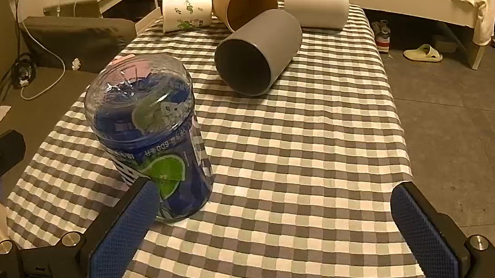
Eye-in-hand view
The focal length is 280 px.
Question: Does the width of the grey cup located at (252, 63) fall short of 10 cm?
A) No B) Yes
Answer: B

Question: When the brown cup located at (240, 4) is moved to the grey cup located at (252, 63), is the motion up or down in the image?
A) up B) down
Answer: B

